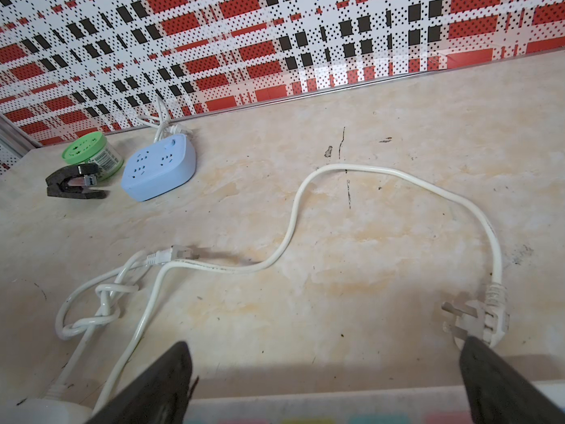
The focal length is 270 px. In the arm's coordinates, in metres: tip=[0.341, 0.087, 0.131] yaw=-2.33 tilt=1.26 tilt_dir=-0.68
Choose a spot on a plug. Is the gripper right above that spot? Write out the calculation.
Plug: at (480, 318)
Going straight down, the gripper lands at: (355, 411)
Offset right in the image ≈ 0.086 m
Offset up in the image ≈ 0.043 m
Image right, in the arm's axes = (cos(yaw), sin(yaw)) = (cos(-2.33), sin(-2.33)) = (-0.688, -0.725)
Image up, in the arm's axes = (-sin(yaw), cos(yaw)) = (0.725, -0.688)
Move = offset right × image right + offset up × image up = 0.086 × (-0.688, -0.725) + 0.043 × (0.725, -0.688) = (-0.028, -0.092) m
New position = tip + move = (0.341, 0.087) + (-0.028, -0.092) = (0.313, -0.005) m
Length of the move = √((-0.028)² + (-0.092)²) = 0.096 m
Lined up (within 0.02 m)? 0.096 ≥ 0.02, so no
